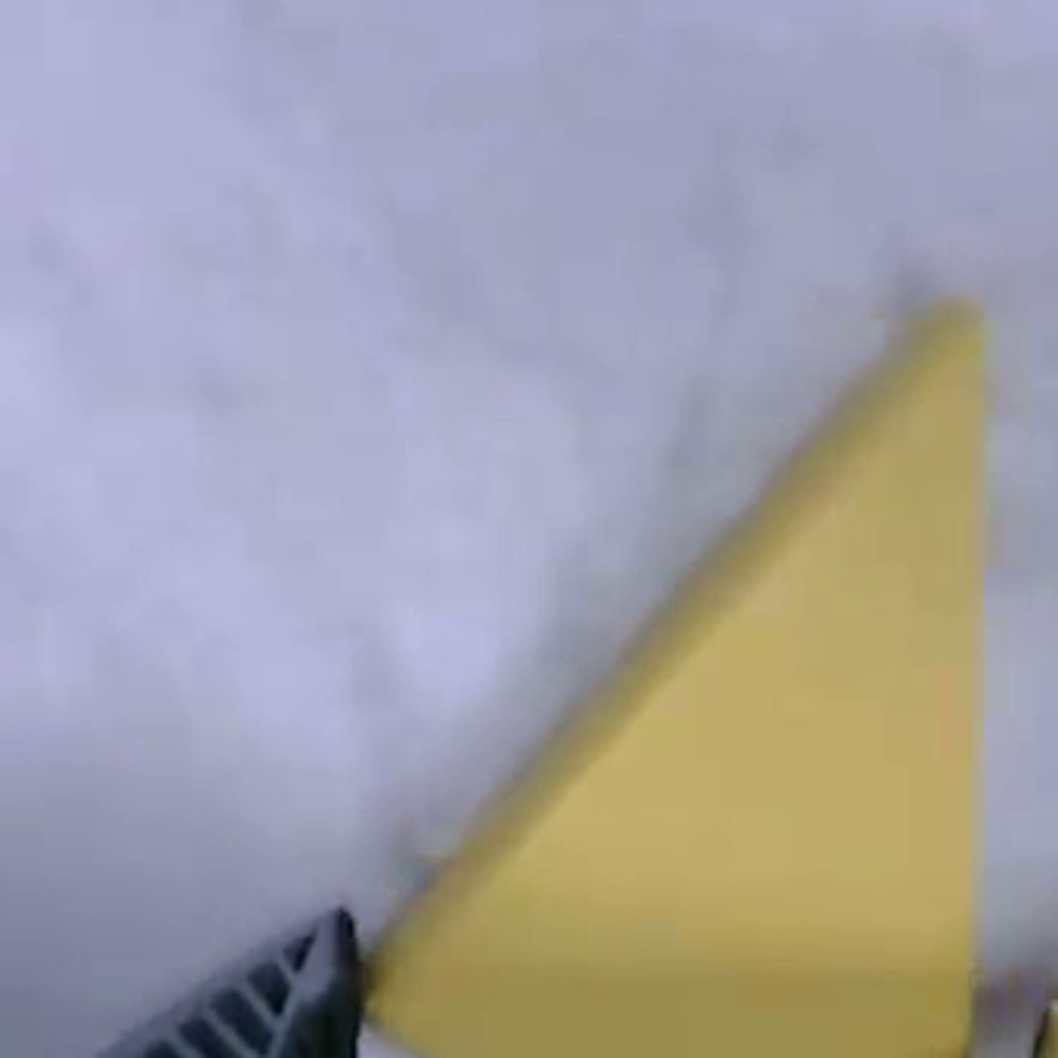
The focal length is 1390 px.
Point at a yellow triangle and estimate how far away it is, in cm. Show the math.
Position in the image: (691, 960)
Endpoints: (475, 837), (973, 849)
Size in the image = sqrt((973 - 475)^2 + (849 - 837)^2) = 498 px
Real size: about 3.9 cm
Distance from the camera = focal length * real size / size in the image = 1390 * 3.9 / 498 = 10.9 cm
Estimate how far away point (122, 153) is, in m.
0.097
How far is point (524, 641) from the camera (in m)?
0.109
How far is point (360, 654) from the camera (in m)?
0.110
